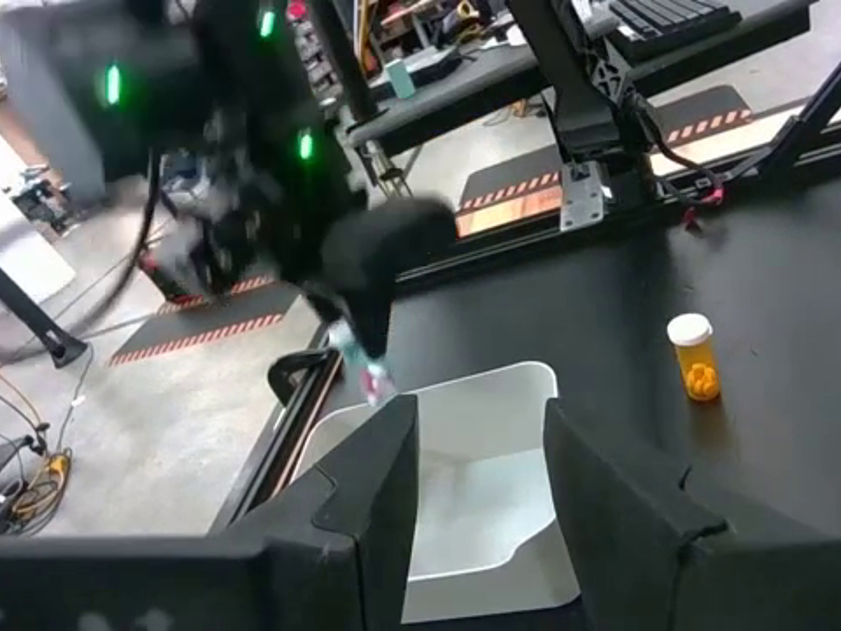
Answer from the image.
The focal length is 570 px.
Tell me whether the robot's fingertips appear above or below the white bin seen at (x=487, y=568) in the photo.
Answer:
above
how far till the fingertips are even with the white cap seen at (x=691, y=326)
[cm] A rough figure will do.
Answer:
26 centimetres
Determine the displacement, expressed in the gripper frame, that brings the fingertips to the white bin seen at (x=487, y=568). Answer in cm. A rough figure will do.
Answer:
2 centimetres right, 18 centimetres down, 15 centimetres forward
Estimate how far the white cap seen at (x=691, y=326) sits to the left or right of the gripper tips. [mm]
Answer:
165 millimetres right
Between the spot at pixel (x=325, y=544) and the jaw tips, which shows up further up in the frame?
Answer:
the jaw tips
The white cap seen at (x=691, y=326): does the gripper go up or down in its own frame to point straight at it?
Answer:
down
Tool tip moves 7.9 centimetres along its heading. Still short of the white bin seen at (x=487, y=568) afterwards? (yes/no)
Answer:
yes
